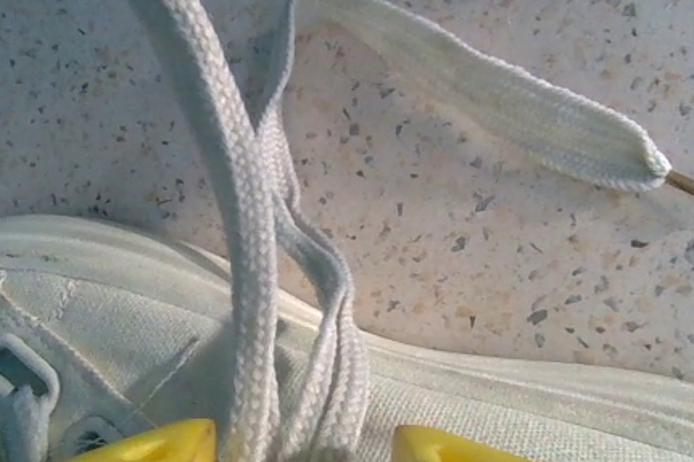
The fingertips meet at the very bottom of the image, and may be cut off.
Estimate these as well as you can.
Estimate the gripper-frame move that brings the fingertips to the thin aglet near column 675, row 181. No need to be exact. The thin aglet near column 675, row 181 is 9 centimetres to the right, 2 centimetres up and 7 centimetres forward.
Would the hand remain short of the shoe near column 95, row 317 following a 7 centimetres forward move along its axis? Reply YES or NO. NO
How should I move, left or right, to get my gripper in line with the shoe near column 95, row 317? Pretty sure it's left.
